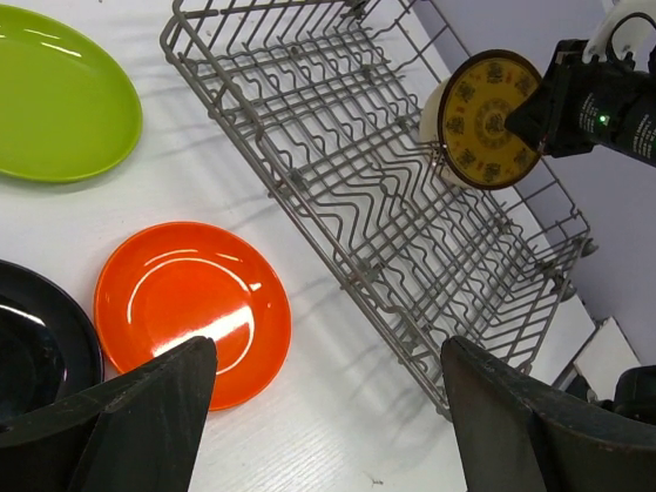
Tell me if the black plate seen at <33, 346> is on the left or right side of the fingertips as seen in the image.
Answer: left
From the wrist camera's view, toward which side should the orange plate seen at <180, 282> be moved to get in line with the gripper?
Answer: right
